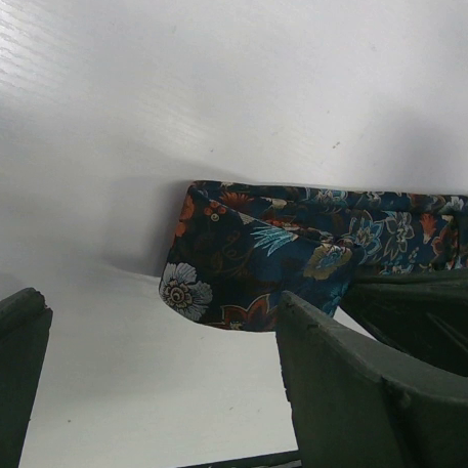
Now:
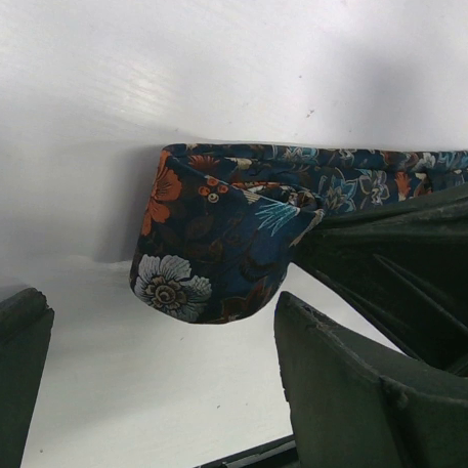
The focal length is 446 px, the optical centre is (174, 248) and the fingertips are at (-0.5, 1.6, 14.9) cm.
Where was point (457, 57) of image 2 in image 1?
out of view
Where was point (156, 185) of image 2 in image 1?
[181, 210]
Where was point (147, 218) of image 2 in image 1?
[173, 235]
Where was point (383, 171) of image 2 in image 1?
[408, 213]
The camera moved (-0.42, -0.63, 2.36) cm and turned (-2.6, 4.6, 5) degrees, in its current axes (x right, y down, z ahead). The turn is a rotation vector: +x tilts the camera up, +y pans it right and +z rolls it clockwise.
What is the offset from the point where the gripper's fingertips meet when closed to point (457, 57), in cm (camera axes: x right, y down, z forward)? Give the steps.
Match in image 1: out of view, so can't triangulate
Depth by eye ≈ 27.7 cm
Right of the camera ≈ 17.9 cm
Down from the camera ≈ -12.0 cm
Offset = (right, down, depth) - fingertips = (17.9, -12.0, 27.7) - (-0.5, 1.6, 14.9) = (18.4, -13.6, 12.8) cm
Between the fingers? no
